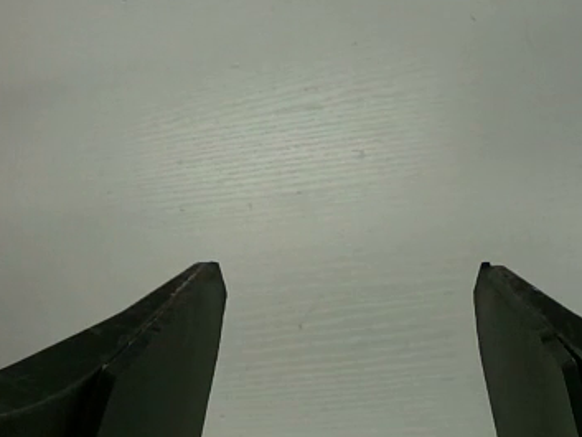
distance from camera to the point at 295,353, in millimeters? The range from the camera to the point at 295,353 is 326 mm.
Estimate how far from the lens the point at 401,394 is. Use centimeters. From the viewpoint of this photo, the point at 401,394 is 30.4 cm away.
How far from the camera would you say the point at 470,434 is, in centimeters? From the lens, the point at 470,434 is about 29.1 cm away.
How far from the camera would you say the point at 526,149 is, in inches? The point at 526,149 lies at roughly 11.3 in from the camera.
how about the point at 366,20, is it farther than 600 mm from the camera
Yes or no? No.
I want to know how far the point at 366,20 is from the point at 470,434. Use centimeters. Measured in 3D, the distance from the point at 366,20 to the point at 470,434 is 20.4 cm.
